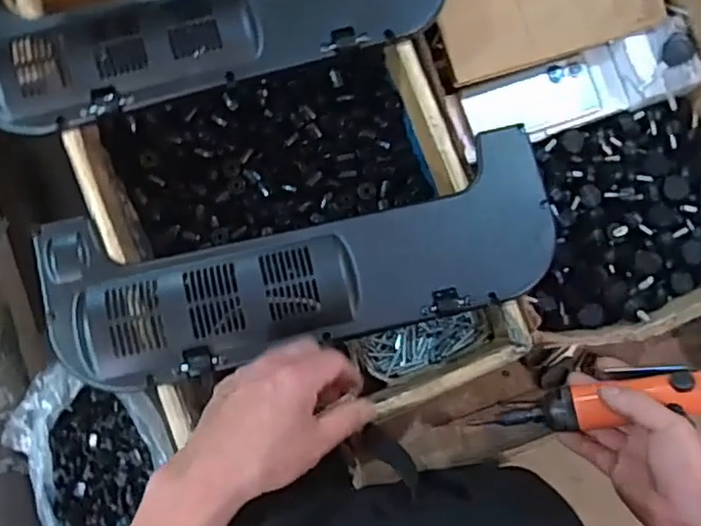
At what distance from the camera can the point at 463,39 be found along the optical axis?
28.22 inches

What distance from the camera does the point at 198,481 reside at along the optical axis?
1.421ft

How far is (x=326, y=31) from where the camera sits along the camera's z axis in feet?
2.080

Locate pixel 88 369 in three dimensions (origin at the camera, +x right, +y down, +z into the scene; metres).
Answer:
(-0.233, 0.094, 0.574)

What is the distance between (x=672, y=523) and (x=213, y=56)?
0.569 m

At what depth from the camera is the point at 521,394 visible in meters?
0.833

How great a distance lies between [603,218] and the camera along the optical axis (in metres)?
0.755

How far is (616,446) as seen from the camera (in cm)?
60.8

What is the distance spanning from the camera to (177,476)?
0.436 metres

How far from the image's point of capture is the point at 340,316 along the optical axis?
596 mm

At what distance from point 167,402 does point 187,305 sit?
9.2 centimetres

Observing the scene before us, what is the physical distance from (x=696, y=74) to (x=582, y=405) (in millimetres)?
427

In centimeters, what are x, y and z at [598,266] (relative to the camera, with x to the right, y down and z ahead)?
(27.4, 0.3, 71.5)

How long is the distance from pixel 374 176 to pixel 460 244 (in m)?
0.178

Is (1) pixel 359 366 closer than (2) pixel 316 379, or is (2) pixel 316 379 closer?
(2) pixel 316 379

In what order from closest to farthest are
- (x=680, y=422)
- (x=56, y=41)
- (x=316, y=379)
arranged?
(x=316, y=379)
(x=680, y=422)
(x=56, y=41)

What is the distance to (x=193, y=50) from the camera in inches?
24.13

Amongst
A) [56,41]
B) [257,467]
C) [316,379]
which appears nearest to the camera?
[257,467]

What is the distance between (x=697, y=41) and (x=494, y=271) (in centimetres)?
39.4

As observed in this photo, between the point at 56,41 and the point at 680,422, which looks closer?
the point at 680,422

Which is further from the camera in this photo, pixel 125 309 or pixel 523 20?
pixel 523 20

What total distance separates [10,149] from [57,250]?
0.938 feet

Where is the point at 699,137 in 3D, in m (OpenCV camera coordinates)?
(0.421, -0.151, 0.780)
